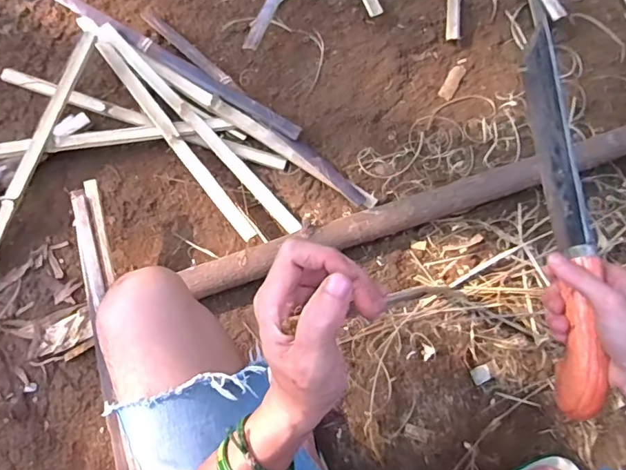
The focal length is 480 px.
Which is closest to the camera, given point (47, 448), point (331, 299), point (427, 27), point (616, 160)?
point (331, 299)

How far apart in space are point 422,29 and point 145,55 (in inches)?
24.00

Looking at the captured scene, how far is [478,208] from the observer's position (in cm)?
96.3

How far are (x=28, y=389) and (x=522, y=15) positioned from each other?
127.9cm

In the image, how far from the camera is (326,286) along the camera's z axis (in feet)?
0.917

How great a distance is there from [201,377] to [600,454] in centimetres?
71.3

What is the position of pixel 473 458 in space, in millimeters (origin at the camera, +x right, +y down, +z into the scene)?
(271, 377, 801)

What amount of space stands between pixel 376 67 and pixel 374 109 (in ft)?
0.342

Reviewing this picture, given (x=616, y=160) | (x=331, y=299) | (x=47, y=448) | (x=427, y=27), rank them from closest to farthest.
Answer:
1. (x=331, y=299)
2. (x=47, y=448)
3. (x=616, y=160)
4. (x=427, y=27)

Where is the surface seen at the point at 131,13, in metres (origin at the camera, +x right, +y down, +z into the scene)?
(-0.412, -0.501, 1.079)

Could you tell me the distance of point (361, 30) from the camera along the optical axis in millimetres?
1068

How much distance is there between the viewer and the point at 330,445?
2.636 feet

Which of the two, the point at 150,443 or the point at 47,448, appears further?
the point at 47,448

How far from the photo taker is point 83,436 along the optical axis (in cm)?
83.2

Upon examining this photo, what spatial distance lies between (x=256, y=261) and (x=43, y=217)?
45.2 cm

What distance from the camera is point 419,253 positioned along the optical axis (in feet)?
3.018

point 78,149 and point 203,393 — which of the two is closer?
point 203,393

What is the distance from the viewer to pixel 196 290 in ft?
2.791

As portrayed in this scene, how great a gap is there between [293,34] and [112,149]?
0.470 m

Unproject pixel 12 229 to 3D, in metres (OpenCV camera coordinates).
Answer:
(-0.593, -0.011, 0.931)

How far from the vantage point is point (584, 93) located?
3.365 feet

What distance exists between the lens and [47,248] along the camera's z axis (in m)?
0.930
